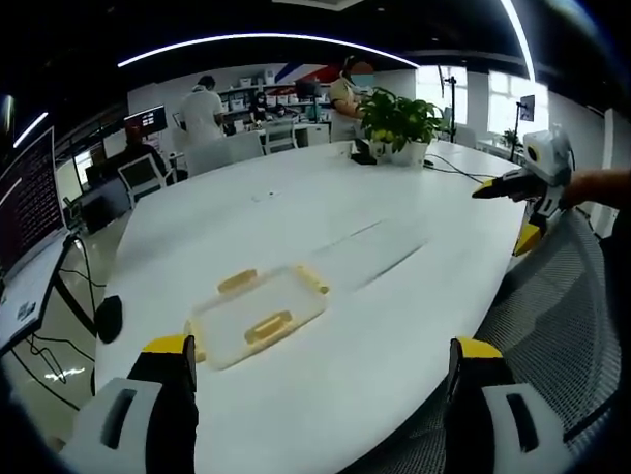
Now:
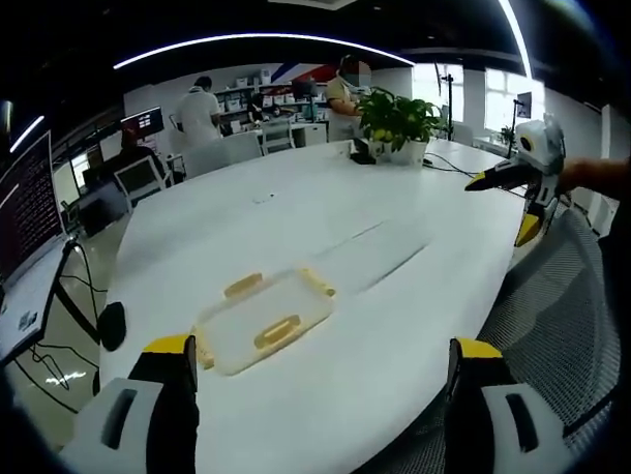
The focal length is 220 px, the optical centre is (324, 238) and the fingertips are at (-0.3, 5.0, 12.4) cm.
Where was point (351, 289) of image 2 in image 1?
[348, 285]
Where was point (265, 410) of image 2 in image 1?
[254, 405]
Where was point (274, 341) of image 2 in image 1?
[265, 336]
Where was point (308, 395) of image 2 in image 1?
[298, 392]
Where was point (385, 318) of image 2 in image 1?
[380, 316]
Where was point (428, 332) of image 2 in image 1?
[426, 332]
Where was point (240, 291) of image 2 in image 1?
[234, 287]
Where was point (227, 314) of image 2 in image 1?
[220, 309]
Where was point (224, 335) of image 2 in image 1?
[216, 330]
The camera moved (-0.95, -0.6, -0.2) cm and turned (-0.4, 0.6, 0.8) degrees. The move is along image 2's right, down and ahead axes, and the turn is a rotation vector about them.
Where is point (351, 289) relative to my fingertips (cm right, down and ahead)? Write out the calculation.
In image 1: (348, 285)
Lens distortion: small
With the camera's turn undone = (348, 285) rotated by (0.4, -0.6, -0.8) degrees = (346, 283)
Shift in y = 283 - 289 = -6 px, too small to triangulate
Depth by eye ≈ 30.3 cm
Right of the camera ≈ 3.7 cm
Down from the camera ≈ 7.2 cm
From the fingertips = (right, down, depth) - fingertips = (3.7, 7.2, 30.3) - (-0.3, 5.0, 12.4) = (4.0, 2.2, 17.9) cm
Would closing now pinch that exact spot? no
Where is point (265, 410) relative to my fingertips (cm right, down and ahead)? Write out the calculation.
In image 1: (254, 405)
Lens distortion: too large to triangulate
Depth by eye ≈ 16.3 cm
Right of the camera ≈ -5.9 cm
Down from the camera ≈ 17.2 cm
From the fingertips = (right, down, depth) - fingertips = (-5.9, 17.2, 16.3) - (-0.3, 5.0, 12.4) = (-5.6, 12.2, 3.9) cm
Would closing now pinch that exact spot? no
